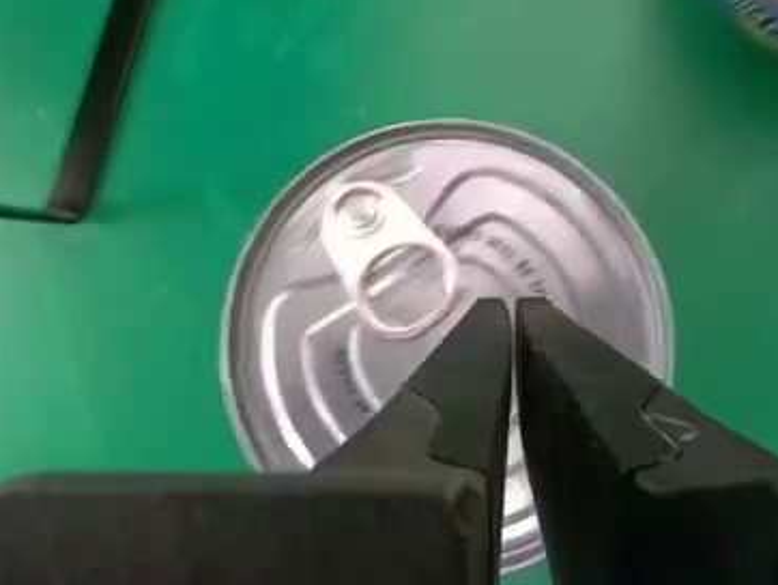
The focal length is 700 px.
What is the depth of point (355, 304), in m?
0.13
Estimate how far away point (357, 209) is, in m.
0.14
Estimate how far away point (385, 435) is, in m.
0.06
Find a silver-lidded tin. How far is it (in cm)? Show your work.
Pixel: (445, 216)
Edge pixels: (224, 328), (637, 226)
Size in pixels = sqrt((637 - 224)**2 + (328 - 226)**2) = 425 px
Actual size ~ 8.1 cm
Distance from the camera = focal length * actual size / size in pixels = 700 * 8.1 / 425 = 13.3 cm
